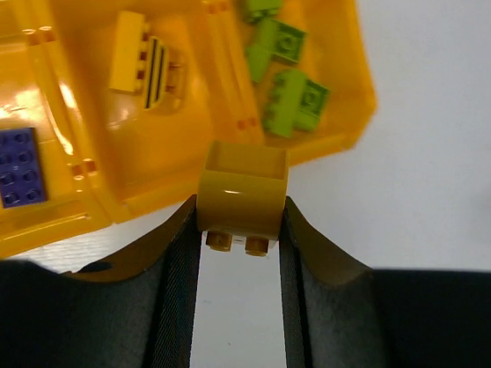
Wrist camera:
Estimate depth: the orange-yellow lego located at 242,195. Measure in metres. 0.128
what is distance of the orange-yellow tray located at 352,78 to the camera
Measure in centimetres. 31.1
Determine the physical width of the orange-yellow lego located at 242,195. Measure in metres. 0.033
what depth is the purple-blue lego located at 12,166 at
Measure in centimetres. 27.7
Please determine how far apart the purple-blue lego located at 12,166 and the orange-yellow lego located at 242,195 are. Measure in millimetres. 244
